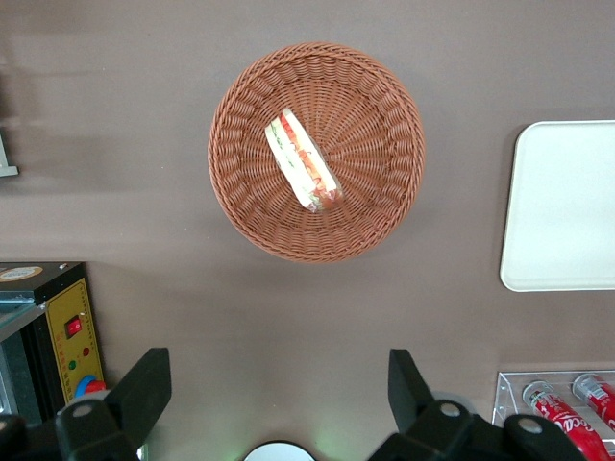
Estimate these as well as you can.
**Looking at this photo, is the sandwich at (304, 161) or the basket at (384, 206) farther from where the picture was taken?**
the basket

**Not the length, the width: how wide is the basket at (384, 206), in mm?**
293 mm

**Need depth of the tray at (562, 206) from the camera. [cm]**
57.5 cm

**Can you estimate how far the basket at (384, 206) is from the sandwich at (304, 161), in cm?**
15.1 cm

